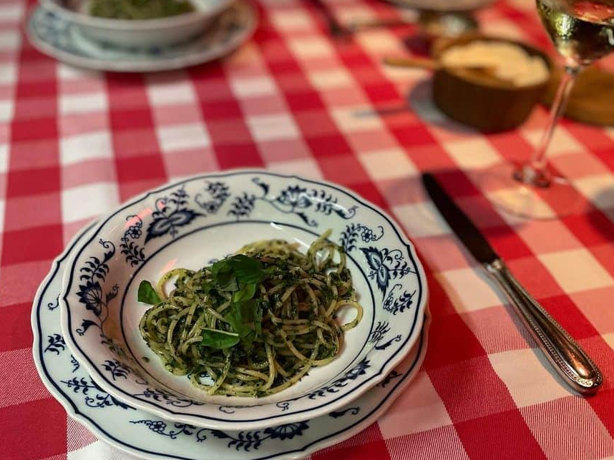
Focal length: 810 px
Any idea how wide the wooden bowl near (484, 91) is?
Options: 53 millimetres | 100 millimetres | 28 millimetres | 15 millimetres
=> 100 millimetres
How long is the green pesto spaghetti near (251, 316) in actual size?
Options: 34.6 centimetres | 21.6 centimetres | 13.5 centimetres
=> 13.5 centimetres
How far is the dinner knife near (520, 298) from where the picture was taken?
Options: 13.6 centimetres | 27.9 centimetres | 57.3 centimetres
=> 57.3 centimetres
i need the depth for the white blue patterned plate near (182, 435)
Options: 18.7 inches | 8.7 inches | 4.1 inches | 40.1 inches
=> 18.7 inches
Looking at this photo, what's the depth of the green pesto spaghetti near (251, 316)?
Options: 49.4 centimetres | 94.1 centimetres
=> 49.4 centimetres
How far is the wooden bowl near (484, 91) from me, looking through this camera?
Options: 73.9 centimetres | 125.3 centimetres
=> 73.9 centimetres
